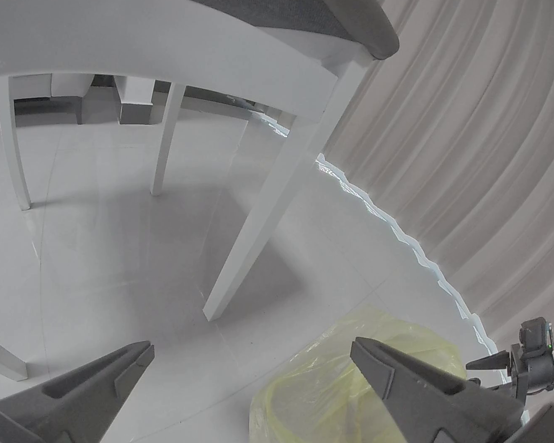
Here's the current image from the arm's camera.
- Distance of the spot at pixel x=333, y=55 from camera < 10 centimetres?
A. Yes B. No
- B
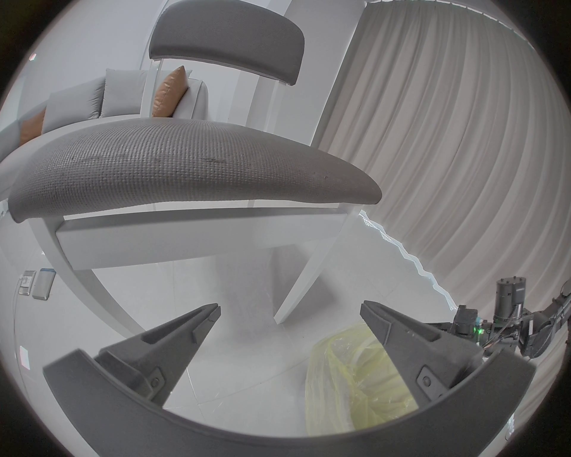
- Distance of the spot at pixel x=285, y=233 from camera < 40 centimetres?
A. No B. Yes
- B
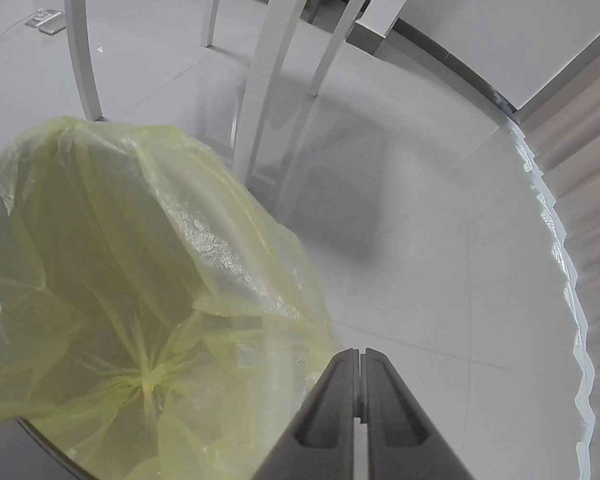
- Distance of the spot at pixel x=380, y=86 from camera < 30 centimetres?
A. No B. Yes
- A
